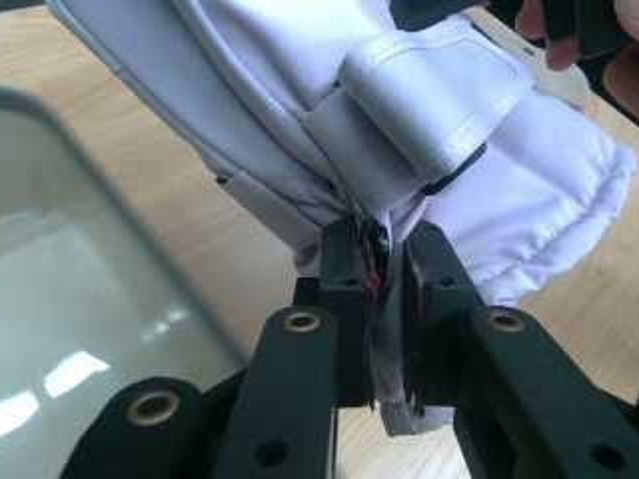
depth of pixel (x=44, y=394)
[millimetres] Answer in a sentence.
The camera sees pixel (x=44, y=394) at a depth of 224 mm.
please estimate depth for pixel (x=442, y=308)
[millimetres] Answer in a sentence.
Along the camera's viewing axis, pixel (x=442, y=308) is 78 mm out.
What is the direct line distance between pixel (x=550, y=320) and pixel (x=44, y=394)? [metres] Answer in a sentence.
Going straight from pixel (x=550, y=320) to pixel (x=44, y=394) covers 0.323 m.
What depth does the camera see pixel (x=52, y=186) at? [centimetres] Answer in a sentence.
From the lens, pixel (x=52, y=186) is about 28.8 cm away.
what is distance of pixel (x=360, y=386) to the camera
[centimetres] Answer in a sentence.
The range from the camera to pixel (x=360, y=386) is 8.3 cm.
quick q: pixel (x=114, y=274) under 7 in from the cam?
No.
